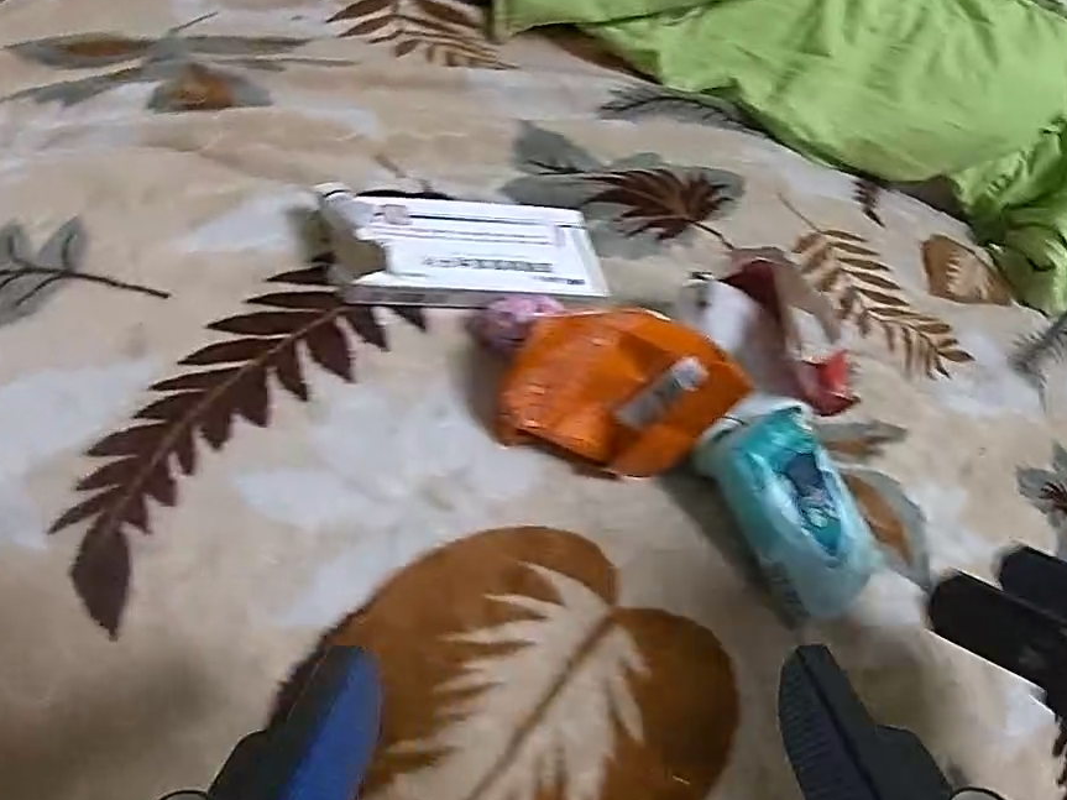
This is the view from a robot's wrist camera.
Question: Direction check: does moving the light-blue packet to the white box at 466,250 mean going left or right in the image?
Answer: left

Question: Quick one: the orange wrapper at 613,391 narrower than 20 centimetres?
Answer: yes

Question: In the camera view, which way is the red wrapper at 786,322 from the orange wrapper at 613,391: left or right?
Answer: right

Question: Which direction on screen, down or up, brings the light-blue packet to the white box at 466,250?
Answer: up

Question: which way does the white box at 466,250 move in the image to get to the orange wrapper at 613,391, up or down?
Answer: down

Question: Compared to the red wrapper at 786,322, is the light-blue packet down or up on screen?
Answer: down

